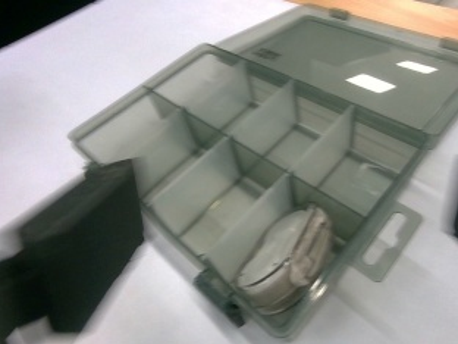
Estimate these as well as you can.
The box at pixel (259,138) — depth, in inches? 8.7 inches
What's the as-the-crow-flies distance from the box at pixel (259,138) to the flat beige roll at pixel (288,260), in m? 0.102 metres
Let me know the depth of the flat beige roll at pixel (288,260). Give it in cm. 14.5 centimetres
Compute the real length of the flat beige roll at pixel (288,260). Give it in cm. 5.7 centimetres
